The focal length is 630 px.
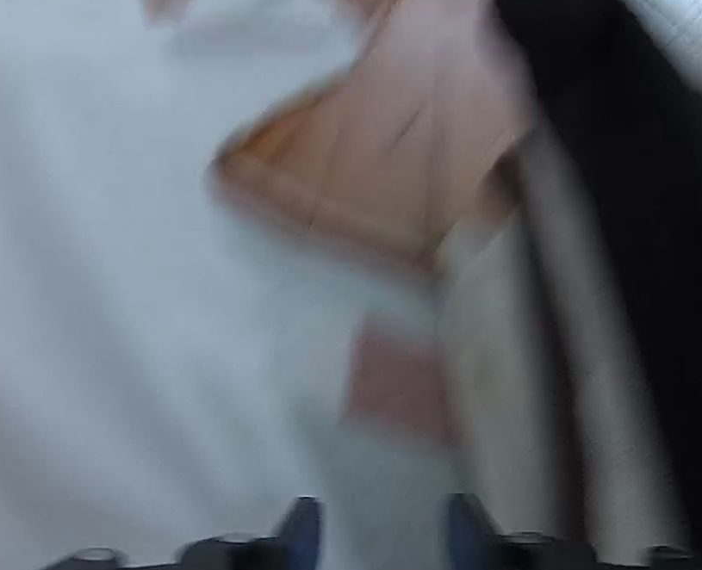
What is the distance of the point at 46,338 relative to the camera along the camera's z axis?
0.190 metres

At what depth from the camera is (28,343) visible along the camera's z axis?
18.6cm

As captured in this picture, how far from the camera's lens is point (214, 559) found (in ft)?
0.280

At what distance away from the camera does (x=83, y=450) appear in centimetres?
17.3

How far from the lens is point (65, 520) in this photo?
159mm

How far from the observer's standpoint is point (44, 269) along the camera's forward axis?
20.5 cm

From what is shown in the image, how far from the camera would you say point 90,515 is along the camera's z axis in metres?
0.163

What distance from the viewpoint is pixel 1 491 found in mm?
156

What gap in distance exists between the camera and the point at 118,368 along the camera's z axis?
0.195 m
